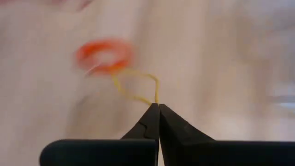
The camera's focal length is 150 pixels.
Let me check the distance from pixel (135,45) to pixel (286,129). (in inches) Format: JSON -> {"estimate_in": 13.3}
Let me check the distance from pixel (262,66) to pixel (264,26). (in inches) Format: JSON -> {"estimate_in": 3.5}
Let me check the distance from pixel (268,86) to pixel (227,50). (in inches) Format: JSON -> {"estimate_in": 4.7}
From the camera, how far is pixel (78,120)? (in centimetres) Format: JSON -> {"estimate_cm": 16.5}
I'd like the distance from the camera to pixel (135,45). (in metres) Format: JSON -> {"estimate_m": 0.200}
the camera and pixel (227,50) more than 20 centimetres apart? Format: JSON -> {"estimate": true}
